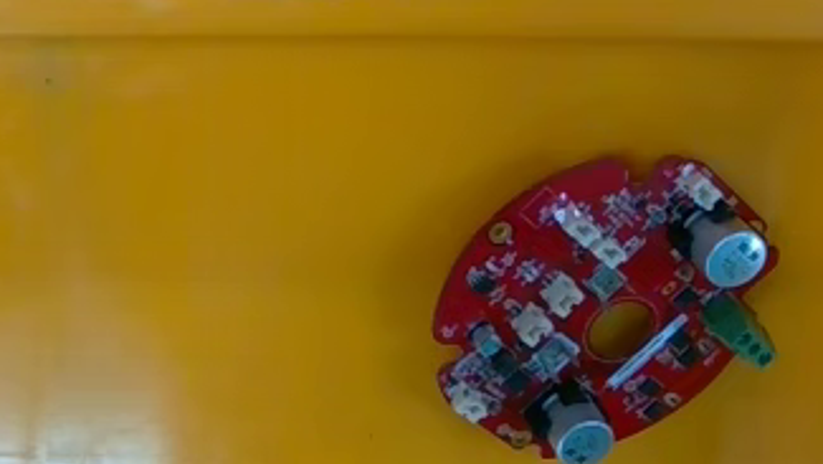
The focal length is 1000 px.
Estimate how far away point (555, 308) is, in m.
0.26
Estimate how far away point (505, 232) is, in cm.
24.9
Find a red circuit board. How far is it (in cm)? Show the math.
Pixel: (543, 275)
Edges: (480, 421), (720, 181)
Span in pixels = √((720 - 480)² + (421 - 181)²) = 339 px
Actual span ≈ 8.9 cm
Distance = focal length × actual span / span in pixels = 1000 × 8.9 / 339 = 26.3 cm
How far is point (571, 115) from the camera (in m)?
0.25
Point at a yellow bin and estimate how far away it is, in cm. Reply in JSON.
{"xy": [94, 135], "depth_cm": 25.2}
